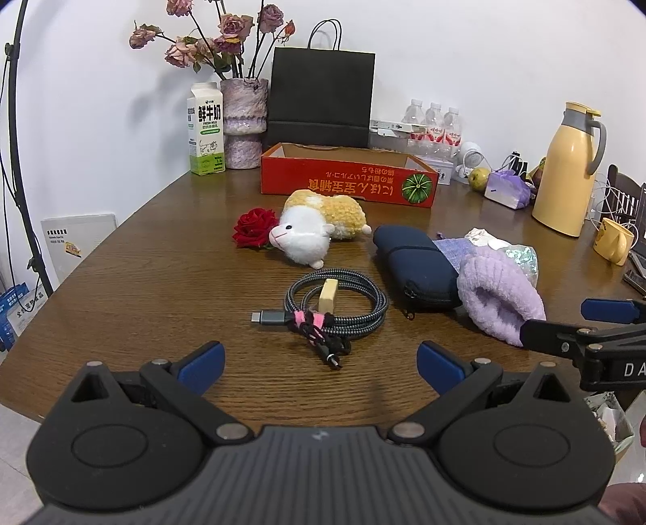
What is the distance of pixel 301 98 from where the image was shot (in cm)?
65.2

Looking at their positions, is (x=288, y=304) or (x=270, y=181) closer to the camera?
(x=288, y=304)

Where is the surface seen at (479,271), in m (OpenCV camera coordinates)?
(0.132, 0.003, 0.226)

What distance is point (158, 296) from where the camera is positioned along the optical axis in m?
0.26

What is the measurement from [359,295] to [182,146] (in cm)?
77.6

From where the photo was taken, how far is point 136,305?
24.3cm

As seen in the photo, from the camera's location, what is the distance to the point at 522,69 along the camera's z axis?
2.218 ft

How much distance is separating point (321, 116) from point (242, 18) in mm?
319

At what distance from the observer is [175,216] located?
0.43 metres

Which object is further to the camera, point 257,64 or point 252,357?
point 257,64

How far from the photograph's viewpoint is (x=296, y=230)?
30.2 centimetres

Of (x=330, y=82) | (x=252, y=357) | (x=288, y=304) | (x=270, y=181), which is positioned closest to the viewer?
(x=252, y=357)

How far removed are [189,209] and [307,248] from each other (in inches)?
10.73

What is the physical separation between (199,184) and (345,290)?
18.53 inches

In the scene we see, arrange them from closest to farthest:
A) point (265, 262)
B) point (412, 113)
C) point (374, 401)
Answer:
1. point (374, 401)
2. point (265, 262)
3. point (412, 113)

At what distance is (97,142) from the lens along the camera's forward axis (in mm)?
725

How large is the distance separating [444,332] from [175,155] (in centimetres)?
87.2

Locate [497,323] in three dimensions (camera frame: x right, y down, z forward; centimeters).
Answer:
(15.4, 4.9, 22.9)

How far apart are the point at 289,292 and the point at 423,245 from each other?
15.4cm

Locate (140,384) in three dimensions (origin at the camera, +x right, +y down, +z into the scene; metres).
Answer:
(-0.060, 0.038, 0.081)

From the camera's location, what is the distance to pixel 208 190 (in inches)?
22.06

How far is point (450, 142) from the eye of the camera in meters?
0.78

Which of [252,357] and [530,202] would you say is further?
[530,202]
